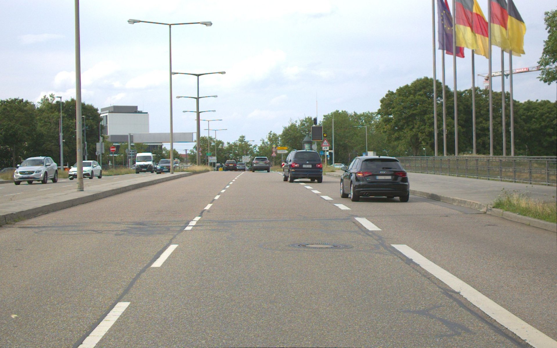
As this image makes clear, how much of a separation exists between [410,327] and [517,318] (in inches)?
44.1

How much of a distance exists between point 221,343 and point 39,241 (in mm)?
8794

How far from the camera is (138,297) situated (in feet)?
33.5

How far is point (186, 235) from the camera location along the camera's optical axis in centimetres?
1726

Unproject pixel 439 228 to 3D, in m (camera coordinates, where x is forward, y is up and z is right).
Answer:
(19.47, -1.13, 3.19)

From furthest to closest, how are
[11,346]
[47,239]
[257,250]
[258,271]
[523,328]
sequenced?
[47,239]
[257,250]
[258,271]
[523,328]
[11,346]

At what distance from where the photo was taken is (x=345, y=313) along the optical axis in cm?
937

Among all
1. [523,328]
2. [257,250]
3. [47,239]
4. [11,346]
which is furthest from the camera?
[47,239]

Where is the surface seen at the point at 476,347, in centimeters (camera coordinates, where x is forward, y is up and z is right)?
(787, -139, 159)

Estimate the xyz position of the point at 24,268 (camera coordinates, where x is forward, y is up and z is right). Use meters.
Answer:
(12.57, -1.23, -3.19)

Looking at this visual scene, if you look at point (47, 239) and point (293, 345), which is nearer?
point (293, 345)

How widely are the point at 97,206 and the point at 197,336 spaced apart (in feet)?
56.2

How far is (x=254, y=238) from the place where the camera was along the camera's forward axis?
1689 centimetres

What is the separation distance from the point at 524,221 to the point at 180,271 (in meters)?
11.4

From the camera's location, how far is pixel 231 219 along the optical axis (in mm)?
21273

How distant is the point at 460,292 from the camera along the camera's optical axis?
10793mm

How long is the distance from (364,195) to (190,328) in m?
21.3

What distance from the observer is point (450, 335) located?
8383mm

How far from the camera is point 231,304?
9.90 m

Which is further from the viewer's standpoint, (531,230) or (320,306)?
(531,230)

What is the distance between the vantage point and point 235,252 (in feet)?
48.1

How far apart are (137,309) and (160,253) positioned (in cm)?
499
